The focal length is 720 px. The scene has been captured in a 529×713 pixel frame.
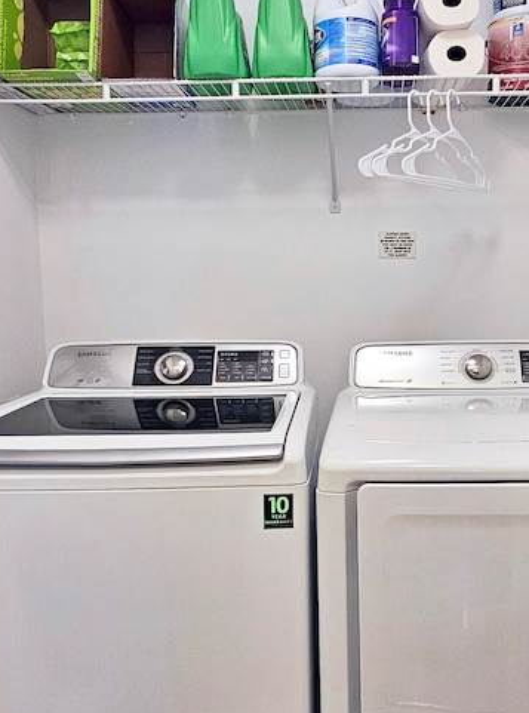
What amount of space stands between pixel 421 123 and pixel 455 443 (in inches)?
44.4

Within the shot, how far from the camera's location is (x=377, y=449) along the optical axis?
1.31 m

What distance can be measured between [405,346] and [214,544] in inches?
31.4

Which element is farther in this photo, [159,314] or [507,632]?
[159,314]

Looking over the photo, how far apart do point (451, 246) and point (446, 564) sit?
1.09 meters

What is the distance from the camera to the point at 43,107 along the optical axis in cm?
208

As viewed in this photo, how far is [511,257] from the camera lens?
2064 mm

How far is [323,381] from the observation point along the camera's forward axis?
2178 mm

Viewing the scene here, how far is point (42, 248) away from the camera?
7.38ft

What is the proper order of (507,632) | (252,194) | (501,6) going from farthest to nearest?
(252,194) > (501,6) > (507,632)

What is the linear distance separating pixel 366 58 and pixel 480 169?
0.48 m

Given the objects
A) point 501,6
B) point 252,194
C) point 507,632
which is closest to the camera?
point 507,632

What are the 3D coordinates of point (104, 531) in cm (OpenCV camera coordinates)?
(-28, 31, 134)

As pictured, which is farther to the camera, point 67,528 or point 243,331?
point 243,331

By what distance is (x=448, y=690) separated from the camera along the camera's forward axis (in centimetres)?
129

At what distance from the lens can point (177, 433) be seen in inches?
56.1

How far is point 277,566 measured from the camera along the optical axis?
1.32 metres

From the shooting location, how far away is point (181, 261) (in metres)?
2.20

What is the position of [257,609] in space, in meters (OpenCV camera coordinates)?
(-0.01, 0.46, 1.33)

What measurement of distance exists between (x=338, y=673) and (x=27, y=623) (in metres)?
0.57

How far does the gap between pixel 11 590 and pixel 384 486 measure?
27.7 inches

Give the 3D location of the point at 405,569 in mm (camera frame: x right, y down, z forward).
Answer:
(253, 382, 1280)
